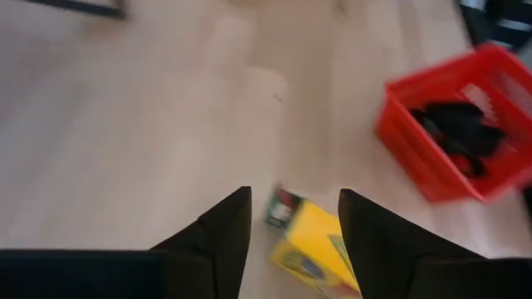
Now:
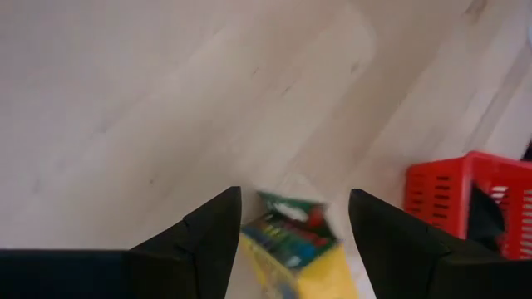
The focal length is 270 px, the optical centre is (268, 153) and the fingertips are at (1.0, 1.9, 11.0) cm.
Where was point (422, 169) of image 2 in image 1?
[383, 117]
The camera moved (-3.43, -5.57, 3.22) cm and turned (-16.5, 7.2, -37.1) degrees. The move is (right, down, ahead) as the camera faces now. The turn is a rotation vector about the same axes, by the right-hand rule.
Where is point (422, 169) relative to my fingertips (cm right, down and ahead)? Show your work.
Match in image 1: (383, 117)
Lens distortion: small
Corrected for the turn = (383, 117) rotated by (16.5, -7.2, 37.1) degrees = (373, 111)
Parallax in y = 111 - 169 = -58 px
Pixels from centre = 111 - 153 = -42 px
Depth = (focal length * move down - pixels from centre * move ahead) / parallax = (270 * (-5.57) - (-42) * 3.22) / (-58) = (-1503.9 - (-135.24)) / (-58) = -1368.66 / (-58) = 23.6 cm
Right of the camera ~ 13.6 cm
Down from the camera ~ 1.4 cm
Offset = (right, down, depth) - fingertips = (13.6, 1.4, 23.6) - (1.0, 1.9, 11.0) = (12.6, -0.5, 12.6) cm
Between the fingers? no
